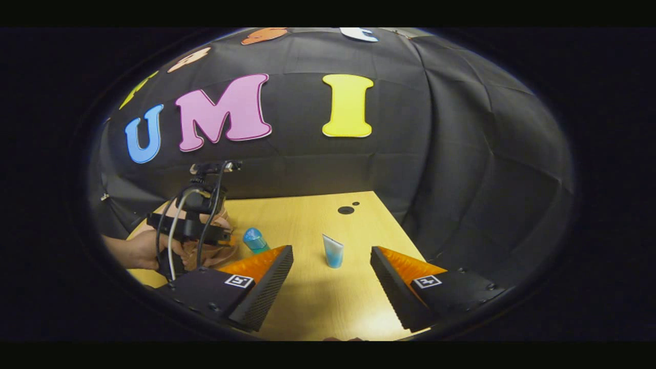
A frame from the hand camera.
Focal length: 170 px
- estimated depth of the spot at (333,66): 38.2 centimetres.
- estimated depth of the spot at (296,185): 59.4 centimetres.
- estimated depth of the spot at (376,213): 51.6 centimetres.
